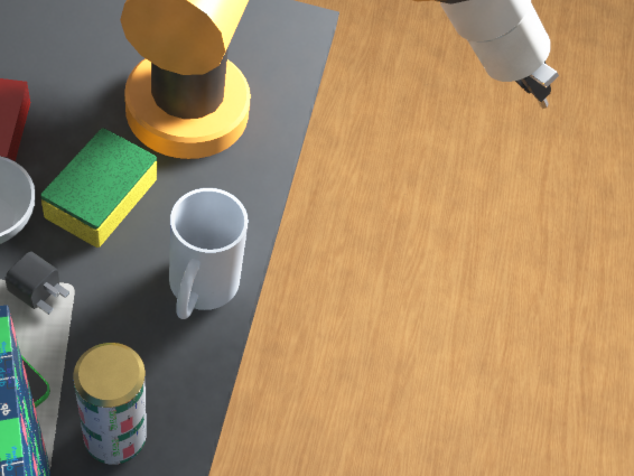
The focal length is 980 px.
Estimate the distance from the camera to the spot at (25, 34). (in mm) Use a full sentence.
The depth at the spot at (25, 34) is 1079 millimetres.
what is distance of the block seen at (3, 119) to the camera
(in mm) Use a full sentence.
The block seen at (3, 119) lies at roughly 973 millimetres from the camera.
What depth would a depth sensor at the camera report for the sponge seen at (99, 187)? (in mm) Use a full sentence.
The distance from the camera to the sponge seen at (99, 187) is 938 millimetres.
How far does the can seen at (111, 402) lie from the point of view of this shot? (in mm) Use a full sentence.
The can seen at (111, 402) sits 728 millimetres from the camera.
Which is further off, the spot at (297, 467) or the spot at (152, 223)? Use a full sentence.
Seen from the camera, of the spot at (297, 467) and the spot at (152, 223) the further one is the spot at (297, 467).
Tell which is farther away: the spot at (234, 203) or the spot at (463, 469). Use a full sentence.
Ranking the spot at (234, 203) and the spot at (463, 469) by depth, the farther comes out as the spot at (463, 469).
